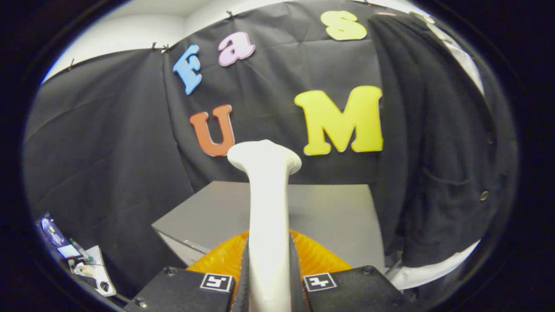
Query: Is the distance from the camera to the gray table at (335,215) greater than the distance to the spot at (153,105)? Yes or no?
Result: No.
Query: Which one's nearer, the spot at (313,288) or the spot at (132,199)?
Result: The spot at (313,288).
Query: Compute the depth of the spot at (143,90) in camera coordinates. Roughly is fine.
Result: 0.72 m.
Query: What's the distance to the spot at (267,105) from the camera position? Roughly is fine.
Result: 0.71 m.
